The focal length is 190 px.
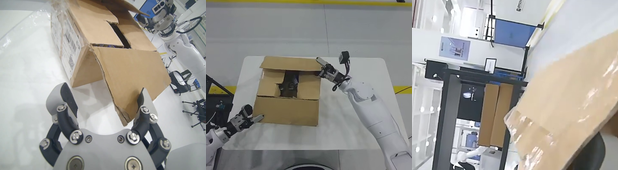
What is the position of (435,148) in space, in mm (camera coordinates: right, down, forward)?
(-354, 288, 811)

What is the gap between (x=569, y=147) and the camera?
105 millimetres

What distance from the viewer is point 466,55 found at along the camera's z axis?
3.73m

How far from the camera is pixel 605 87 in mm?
109

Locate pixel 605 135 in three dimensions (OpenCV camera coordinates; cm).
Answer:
(4.3, 2.5, 9.4)

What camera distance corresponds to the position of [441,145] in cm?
84.9

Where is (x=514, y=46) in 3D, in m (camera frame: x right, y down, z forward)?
(-0.021, -0.691, 3.904)

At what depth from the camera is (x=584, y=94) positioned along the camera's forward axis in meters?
0.13

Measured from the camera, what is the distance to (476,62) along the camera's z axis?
3706 mm

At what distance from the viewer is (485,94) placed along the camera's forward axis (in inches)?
34.99

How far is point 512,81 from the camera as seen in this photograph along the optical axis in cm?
88.5

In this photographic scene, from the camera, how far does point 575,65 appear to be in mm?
172

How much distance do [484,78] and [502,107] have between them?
0.15m
